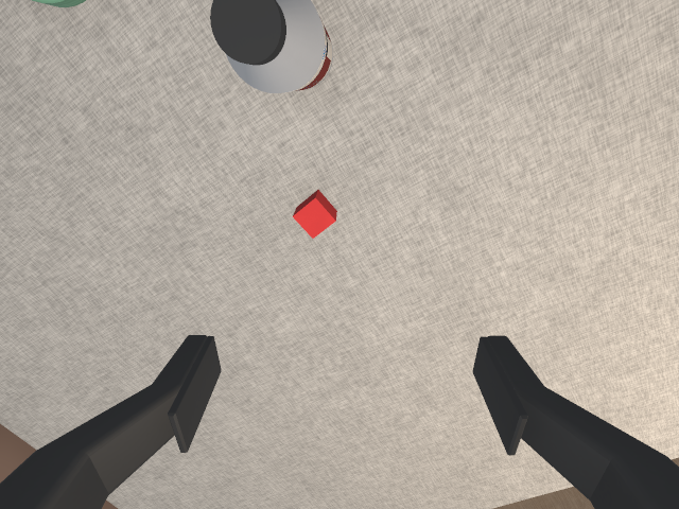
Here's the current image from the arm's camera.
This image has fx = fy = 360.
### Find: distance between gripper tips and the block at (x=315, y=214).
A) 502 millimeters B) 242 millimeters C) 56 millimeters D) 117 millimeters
B

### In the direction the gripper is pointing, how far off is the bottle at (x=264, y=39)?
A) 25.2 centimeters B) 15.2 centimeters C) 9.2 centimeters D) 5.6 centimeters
C

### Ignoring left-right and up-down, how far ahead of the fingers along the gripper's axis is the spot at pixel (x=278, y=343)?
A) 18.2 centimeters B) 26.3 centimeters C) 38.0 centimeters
B

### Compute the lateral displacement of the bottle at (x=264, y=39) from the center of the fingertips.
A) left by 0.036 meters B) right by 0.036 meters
A

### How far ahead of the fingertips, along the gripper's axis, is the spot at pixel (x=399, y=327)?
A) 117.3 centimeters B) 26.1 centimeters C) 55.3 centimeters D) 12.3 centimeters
B

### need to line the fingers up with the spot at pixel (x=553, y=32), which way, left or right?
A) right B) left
A

